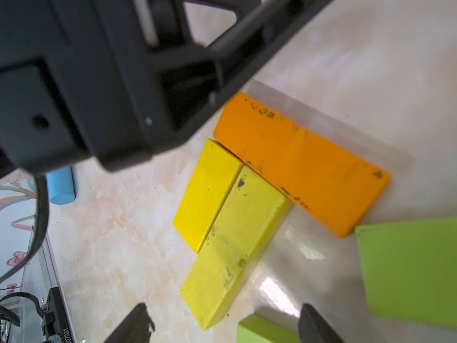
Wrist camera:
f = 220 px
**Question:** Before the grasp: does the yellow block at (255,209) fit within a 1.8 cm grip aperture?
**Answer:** No.

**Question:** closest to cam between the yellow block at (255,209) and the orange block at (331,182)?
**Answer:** The orange block is nearer the lens.

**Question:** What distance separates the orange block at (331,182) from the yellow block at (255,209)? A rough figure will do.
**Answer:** Roughly 4 cm.

